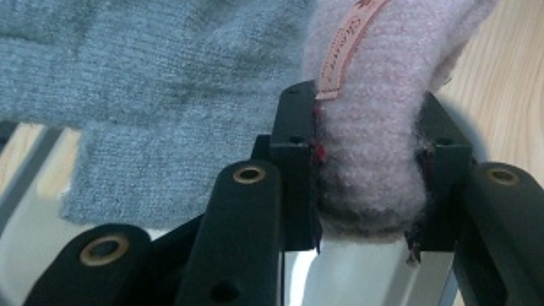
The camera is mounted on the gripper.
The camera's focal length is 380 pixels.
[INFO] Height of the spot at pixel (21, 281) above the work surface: 6.7 centimetres.
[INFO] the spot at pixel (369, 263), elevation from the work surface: 0.0 centimetres.
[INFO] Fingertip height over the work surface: 14.5 centimetres.
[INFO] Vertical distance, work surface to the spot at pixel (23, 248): 6.5 centimetres.
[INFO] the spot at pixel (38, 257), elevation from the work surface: 5.4 centimetres.
